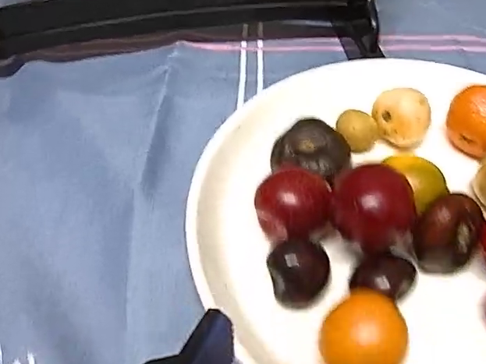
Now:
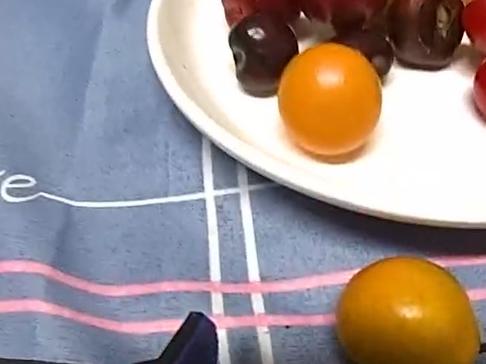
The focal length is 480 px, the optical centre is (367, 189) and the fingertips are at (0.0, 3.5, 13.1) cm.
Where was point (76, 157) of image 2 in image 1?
[125, 362]
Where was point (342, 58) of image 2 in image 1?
[376, 309]
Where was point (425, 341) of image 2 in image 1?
out of view
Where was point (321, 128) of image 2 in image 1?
out of view
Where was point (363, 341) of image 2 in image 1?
out of view
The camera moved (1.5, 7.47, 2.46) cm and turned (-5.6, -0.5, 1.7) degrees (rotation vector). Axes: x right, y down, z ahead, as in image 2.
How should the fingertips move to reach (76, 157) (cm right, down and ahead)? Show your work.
Same point in image 1: (125, 362)
Lens distortion: too large to triangulate
Depth by eye ≈ 17.5 cm
Right of the camera ≈ -12.2 cm
Down from the camera ≈ -1.4 cm
Offset = (right, down, depth) - fingertips = (-12.2, -1.4, 17.5) - (0.0, 3.5, 13.1) = (-12.2, -4.9, 4.4) cm
Would the fingertips close on that exact spot? no
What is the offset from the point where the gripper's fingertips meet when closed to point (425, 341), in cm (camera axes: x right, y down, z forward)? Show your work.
Same point in image 1: out of view, so can't triangulate
Depth by eye ≈ 12.0 cm
Right of the camera = (x - centre x) · depth / focal length = (425 - 367) · 12.0 / 480 = 1.4 cm
Down from the camera = (y - centre y) · depth / focal length = (341 - 189) · 12.0 / 480 = 3.8 cm
Offset = (right, down, depth) - fingertips = (1.4, 3.8, 12.0) - (0.0, 3.5, 13.1) = (1.4, 0.3, -1.1) cm
Would the fingertips close on that exact spot? yes
